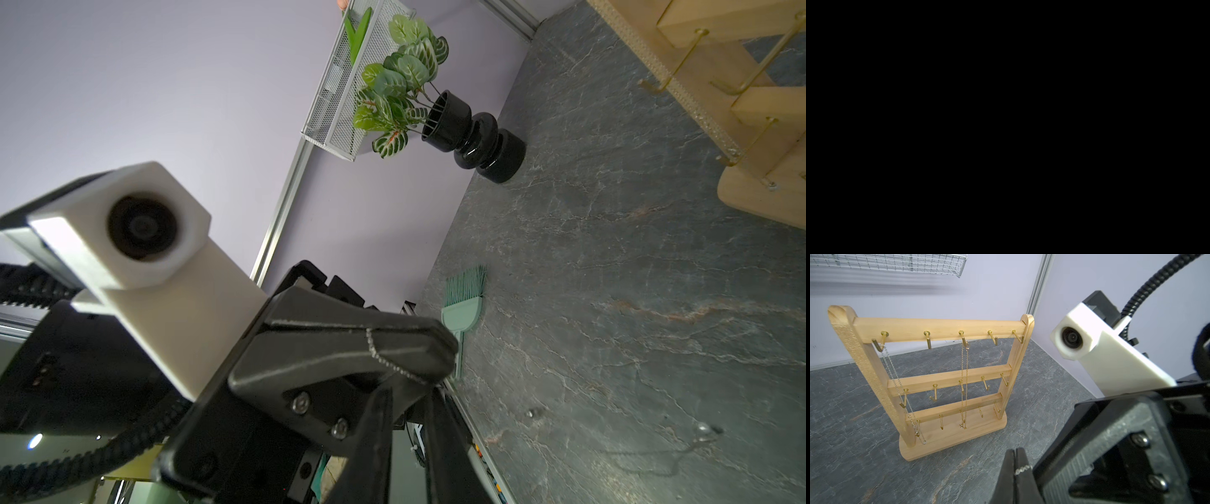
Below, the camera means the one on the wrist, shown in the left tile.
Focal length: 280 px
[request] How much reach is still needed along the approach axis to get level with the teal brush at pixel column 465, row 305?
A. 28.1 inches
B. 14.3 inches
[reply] B. 14.3 inches
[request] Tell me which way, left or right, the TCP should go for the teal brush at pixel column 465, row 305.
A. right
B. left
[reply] A. right
